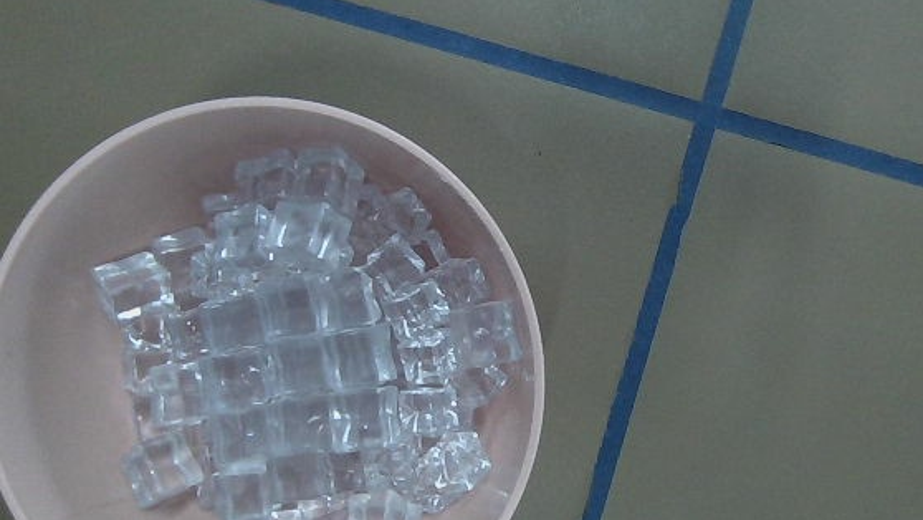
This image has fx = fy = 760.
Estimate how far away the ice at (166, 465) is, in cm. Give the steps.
Physical size ≈ 2.6 cm
Edges: (130, 481), (190, 455)
Size in pixels = √((190 - 130)² + (481 - 455)²) = 65 px
Depth = focal length × physical size / size in pixels = 760 × 2.6 / 65 = 30.4 cm
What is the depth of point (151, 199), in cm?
30.4
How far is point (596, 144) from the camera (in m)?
0.362
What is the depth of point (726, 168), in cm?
36.1
